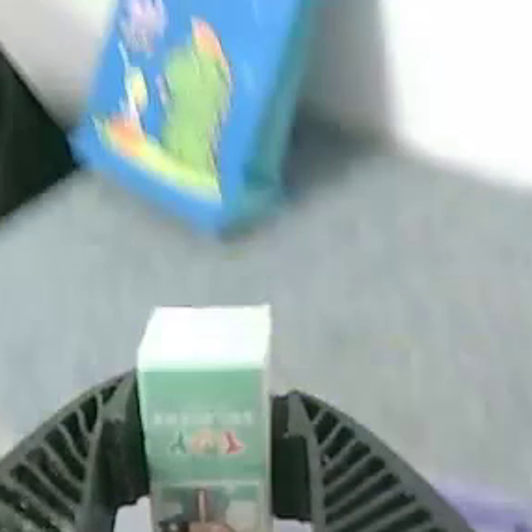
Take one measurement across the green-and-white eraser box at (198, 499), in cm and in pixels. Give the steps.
Actual size ≈ 1.7 cm
Opposite edges: (151, 501), (270, 497)
Apparent size = sqrt((270 - 151)^2 + (501 - 497)^2) = 119 px
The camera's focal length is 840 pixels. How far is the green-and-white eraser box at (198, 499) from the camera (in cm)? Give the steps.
Depth = focal length * actual size / apparent size = 840 * 1.7 / 119 = 12.0 cm
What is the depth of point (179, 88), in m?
0.629
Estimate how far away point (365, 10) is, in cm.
60.2
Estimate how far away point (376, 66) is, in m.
0.625
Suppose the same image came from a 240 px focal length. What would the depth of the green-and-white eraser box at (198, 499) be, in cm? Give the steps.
Depth = focal length * actual size / apparent size = 240 * 1.7 / 119 = 3.4 cm
